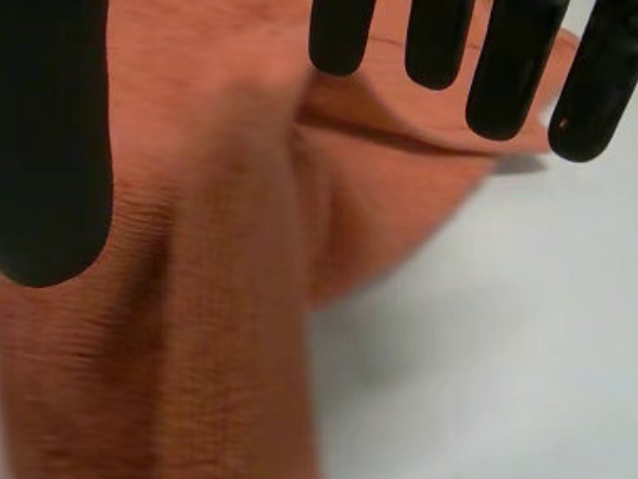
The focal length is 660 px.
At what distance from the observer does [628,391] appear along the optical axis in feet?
0.973

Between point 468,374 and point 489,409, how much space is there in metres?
0.015

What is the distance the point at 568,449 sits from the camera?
0.840 feet

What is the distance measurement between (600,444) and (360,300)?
4.69 inches

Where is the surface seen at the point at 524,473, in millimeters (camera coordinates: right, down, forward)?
(75, 85, 238)

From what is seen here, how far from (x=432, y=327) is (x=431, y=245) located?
42 millimetres

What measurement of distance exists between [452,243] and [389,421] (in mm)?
99

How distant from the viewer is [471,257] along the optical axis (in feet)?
0.959

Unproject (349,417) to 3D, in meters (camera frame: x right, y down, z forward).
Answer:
(0.010, 0.058, 0.215)

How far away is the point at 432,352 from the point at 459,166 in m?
0.114

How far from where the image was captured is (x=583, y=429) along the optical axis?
26.7 cm

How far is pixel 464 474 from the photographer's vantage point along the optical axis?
22.4 centimetres

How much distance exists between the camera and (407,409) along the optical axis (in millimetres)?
227

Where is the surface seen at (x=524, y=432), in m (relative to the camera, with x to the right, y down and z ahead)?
(0.078, 0.073, 0.249)

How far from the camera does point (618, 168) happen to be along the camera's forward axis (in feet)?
1.403

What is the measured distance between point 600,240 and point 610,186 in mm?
62

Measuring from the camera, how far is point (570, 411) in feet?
0.881

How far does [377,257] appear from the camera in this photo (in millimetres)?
262
